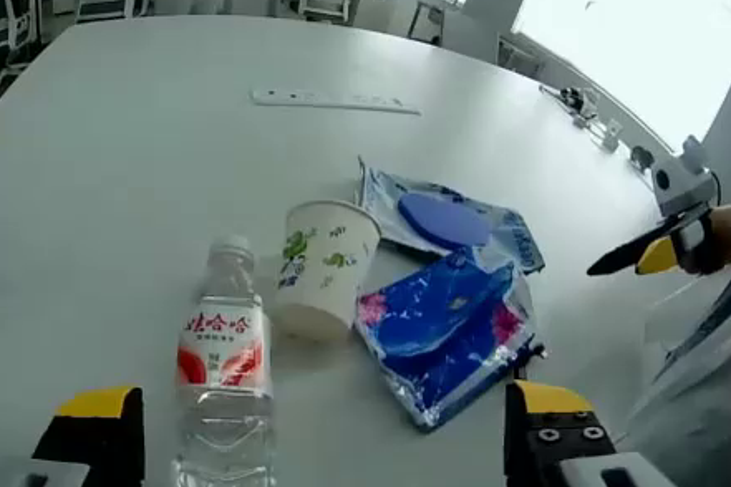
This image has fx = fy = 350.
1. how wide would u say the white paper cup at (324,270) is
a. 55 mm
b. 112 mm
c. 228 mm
a
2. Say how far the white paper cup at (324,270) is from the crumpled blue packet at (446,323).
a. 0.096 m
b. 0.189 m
a
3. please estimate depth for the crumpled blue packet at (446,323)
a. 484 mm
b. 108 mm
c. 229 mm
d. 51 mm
c
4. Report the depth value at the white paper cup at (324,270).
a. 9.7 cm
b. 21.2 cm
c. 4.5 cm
b
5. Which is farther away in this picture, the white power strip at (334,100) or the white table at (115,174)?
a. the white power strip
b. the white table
a
